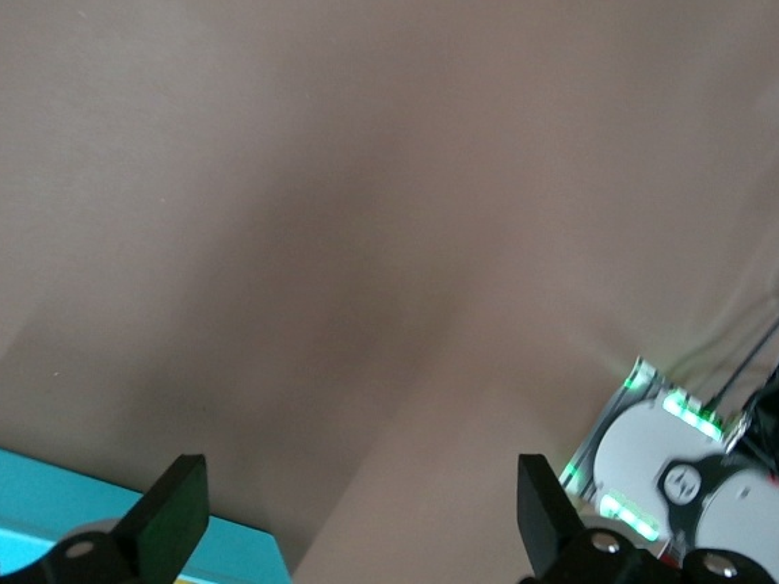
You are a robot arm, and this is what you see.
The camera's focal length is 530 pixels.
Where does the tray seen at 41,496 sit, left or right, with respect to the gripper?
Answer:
Going by the photo, left.
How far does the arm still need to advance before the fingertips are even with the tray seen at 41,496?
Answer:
21.6 centimetres forward.
